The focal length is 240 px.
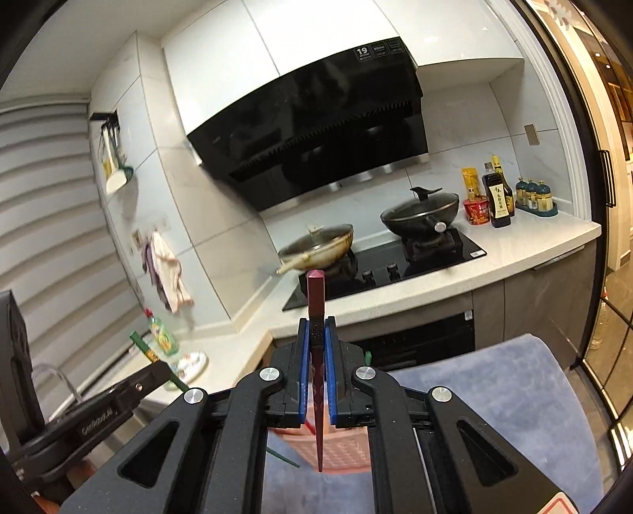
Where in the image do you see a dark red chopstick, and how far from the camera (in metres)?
(315,291), 0.105 metres

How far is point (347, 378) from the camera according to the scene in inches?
3.11

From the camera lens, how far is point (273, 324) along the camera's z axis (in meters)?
0.820

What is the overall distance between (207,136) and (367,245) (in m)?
0.891

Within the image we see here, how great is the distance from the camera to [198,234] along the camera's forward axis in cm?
80.3

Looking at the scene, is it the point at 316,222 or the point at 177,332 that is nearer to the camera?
the point at 177,332

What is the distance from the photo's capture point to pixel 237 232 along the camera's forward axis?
1.048m

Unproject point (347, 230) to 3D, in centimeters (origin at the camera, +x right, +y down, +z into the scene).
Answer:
(11.2, -13.6, 93.6)

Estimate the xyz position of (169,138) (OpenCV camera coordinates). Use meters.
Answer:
(-0.574, -0.490, 0.726)

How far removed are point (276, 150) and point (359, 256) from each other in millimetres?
596

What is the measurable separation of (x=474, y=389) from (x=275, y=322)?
2.146 feet

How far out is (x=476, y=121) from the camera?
0.877m

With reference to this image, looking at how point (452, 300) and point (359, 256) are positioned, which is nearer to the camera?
point (452, 300)

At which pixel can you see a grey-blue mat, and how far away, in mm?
[494,379], 341 mm

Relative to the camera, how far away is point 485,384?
34.3cm

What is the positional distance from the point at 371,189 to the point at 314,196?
281 millimetres

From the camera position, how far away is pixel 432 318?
68.5 centimetres

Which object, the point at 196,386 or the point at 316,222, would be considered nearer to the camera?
the point at 196,386

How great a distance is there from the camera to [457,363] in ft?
1.412
